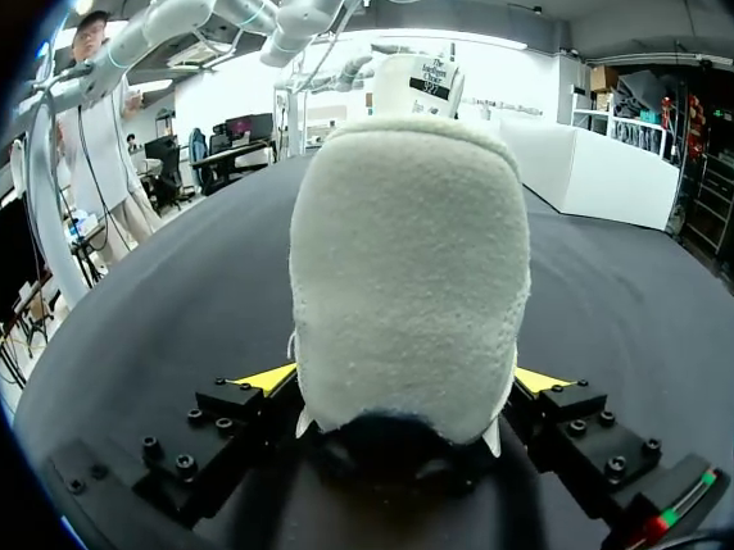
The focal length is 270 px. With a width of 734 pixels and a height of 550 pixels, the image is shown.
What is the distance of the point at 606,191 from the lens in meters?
0.286

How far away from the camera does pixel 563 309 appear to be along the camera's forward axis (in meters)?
0.164

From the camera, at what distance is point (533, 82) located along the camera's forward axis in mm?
3117

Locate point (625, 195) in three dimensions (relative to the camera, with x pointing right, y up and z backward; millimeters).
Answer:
(425, 136, -278)

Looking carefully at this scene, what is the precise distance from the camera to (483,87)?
3423mm

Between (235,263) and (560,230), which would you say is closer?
(235,263)

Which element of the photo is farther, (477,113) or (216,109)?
(216,109)

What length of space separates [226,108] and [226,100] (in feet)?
0.531

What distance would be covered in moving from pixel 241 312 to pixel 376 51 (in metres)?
1.570

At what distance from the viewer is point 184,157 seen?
13.116 ft

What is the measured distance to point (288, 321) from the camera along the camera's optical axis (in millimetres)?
178

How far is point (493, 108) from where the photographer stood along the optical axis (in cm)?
306.8

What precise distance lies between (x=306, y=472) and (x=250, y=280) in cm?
16.8

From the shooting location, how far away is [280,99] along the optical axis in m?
1.657

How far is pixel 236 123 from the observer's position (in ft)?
13.793

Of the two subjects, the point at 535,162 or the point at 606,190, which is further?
the point at 535,162

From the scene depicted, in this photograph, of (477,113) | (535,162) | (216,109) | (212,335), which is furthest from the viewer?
(216,109)

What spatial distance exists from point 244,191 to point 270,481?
1.726 ft

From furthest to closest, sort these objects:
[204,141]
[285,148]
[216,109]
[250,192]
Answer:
[216,109], [204,141], [285,148], [250,192]

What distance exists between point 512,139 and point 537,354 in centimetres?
56.3

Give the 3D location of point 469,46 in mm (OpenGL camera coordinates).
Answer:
(1549, 3880, -3078)

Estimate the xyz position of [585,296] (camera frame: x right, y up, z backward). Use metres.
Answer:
(0.182, -0.019, -0.171)

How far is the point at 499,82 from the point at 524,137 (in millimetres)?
4534
